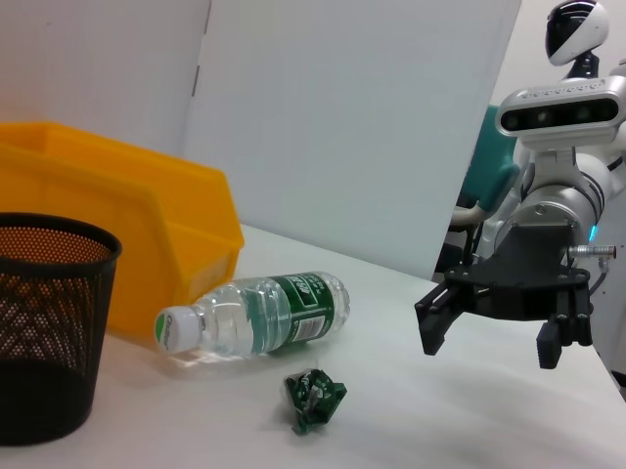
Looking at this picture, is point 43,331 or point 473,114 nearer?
point 43,331

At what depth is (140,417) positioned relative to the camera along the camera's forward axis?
36.8cm

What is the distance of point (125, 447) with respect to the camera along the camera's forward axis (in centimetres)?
33.9

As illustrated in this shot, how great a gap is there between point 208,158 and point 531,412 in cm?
56.1

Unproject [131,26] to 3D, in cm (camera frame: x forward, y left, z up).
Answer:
(65.9, 19.1, 23.1)

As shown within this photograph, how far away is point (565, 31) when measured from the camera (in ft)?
6.260

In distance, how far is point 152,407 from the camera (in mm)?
381

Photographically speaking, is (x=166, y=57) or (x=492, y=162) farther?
(x=492, y=162)

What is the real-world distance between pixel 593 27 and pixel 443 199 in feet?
4.594

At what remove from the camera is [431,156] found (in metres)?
0.807

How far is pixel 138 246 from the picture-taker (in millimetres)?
432

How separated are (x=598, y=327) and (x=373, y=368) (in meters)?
1.744

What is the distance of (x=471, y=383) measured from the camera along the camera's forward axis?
1.742ft

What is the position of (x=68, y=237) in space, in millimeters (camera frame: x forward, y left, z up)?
(362, 143, -1)

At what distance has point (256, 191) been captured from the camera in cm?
86.7

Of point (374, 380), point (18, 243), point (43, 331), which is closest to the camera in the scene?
point (43, 331)

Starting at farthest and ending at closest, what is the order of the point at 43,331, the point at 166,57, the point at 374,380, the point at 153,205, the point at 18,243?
the point at 166,57 > the point at 374,380 > the point at 153,205 > the point at 18,243 > the point at 43,331

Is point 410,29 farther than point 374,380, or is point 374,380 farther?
point 410,29

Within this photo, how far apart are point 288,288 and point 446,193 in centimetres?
40.8

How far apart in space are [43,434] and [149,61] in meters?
0.508

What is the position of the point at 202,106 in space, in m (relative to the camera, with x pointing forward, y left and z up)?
(0.857, 0.148, 0.187)

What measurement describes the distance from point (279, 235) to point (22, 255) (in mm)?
511

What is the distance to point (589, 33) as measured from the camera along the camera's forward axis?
6.163 feet
